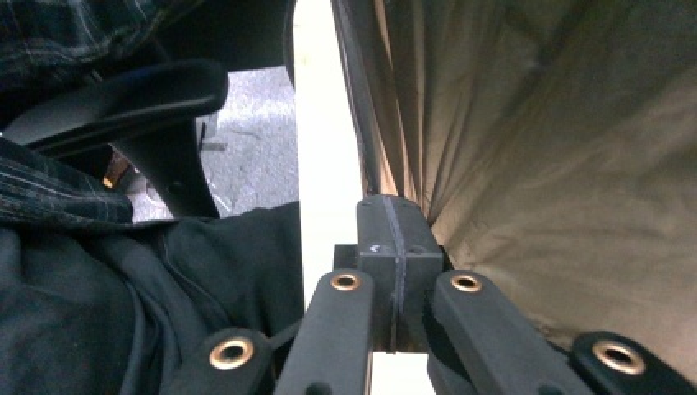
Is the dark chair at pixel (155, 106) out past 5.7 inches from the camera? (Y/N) Y
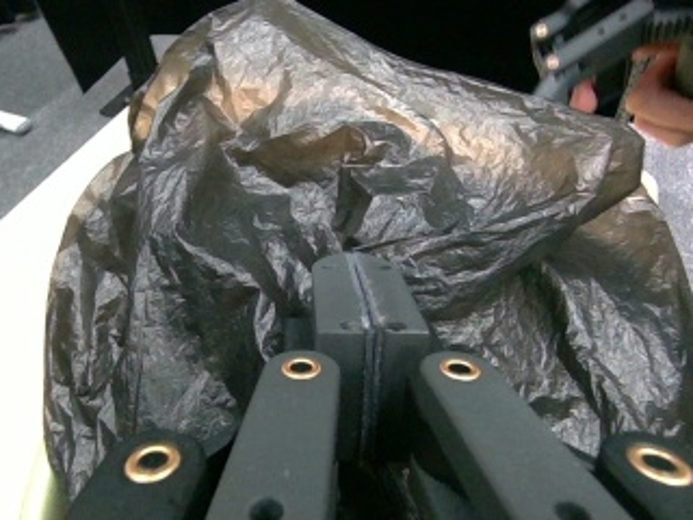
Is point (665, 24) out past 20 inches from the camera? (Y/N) N
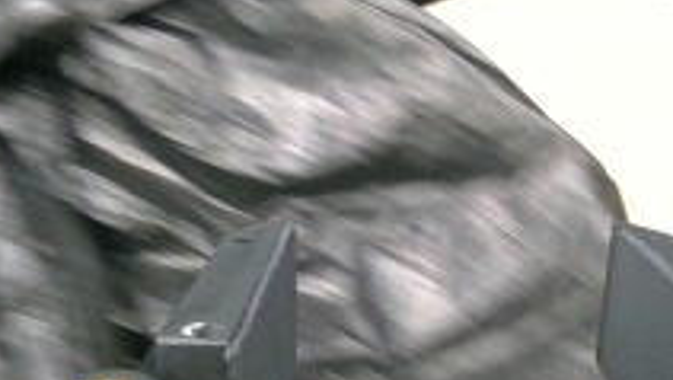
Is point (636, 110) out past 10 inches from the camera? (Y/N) Y
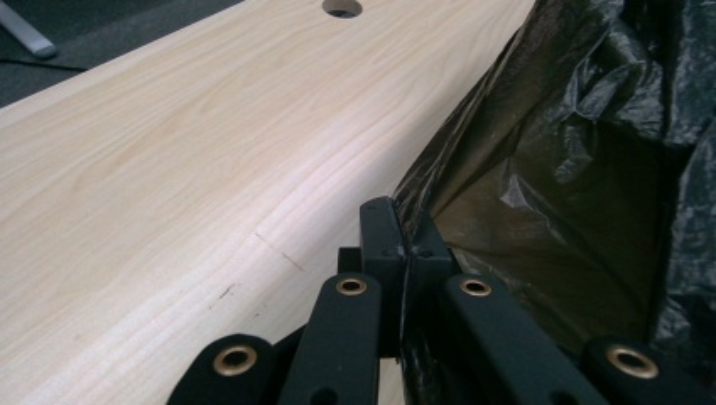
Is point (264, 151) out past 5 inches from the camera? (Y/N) Y
